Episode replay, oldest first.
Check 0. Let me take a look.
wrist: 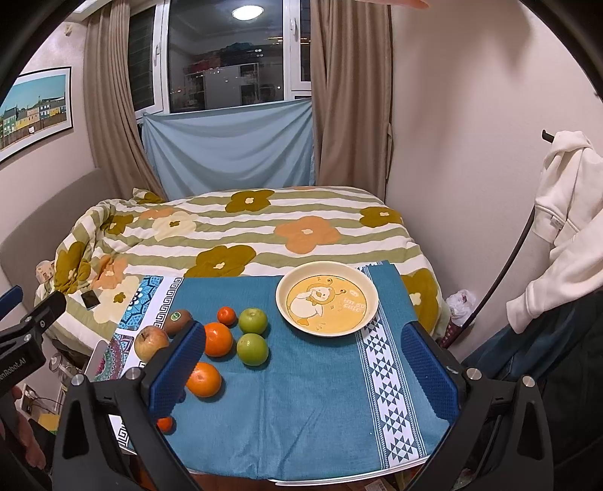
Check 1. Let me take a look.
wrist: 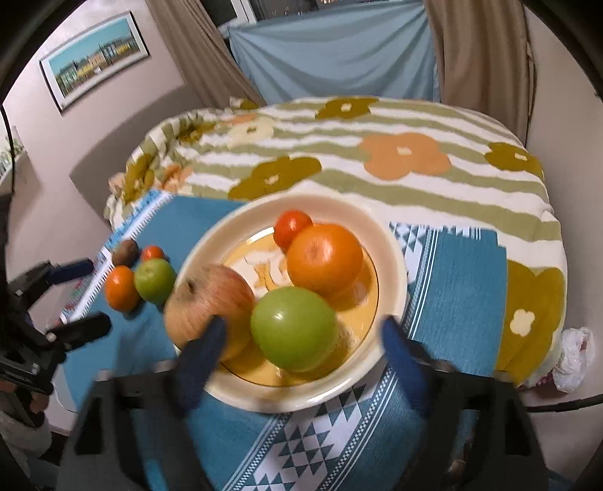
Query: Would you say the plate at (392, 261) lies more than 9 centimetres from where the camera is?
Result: Yes
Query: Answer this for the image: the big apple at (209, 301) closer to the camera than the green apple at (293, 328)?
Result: No
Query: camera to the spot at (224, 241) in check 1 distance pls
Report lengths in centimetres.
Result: 23.7
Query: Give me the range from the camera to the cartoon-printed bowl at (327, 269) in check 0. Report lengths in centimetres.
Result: 52.3
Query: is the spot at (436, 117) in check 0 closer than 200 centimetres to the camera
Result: Yes
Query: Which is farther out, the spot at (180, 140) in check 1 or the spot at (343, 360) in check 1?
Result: spot at (180, 140) in check 1
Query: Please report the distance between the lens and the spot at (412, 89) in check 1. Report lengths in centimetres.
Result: 95.0
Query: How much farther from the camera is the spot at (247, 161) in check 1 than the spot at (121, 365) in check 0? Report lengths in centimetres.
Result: 48.5
